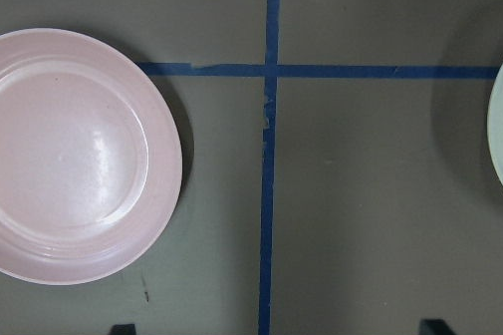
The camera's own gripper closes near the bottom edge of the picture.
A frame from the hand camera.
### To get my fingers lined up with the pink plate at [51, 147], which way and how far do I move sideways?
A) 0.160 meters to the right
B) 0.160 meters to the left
B

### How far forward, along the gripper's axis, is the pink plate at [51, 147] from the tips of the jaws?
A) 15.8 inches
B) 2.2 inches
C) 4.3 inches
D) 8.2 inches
D

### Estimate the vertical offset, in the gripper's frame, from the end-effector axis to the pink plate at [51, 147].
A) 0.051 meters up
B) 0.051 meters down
A

